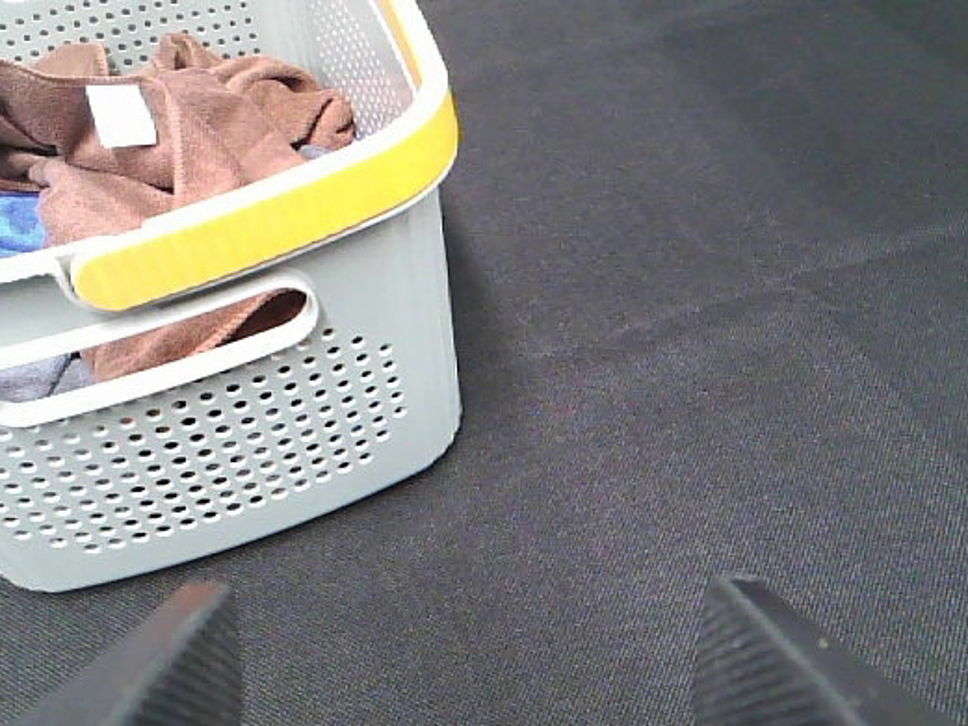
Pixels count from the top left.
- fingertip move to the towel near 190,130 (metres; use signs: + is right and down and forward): -0.132, -0.037, 0.382
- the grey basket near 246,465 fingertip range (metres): 0.278
